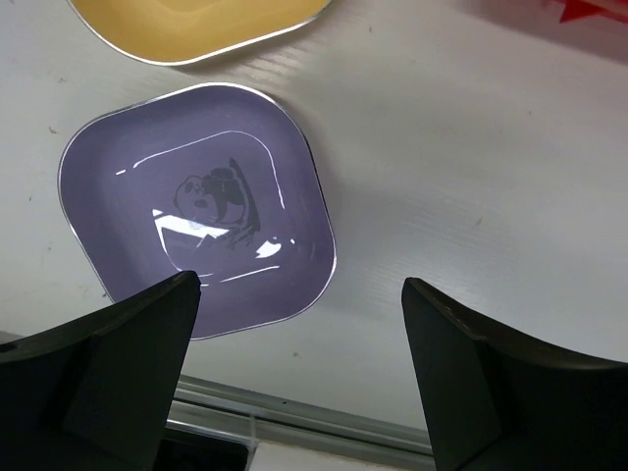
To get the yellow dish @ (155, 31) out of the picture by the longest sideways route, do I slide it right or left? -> right
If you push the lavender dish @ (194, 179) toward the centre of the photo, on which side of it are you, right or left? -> left
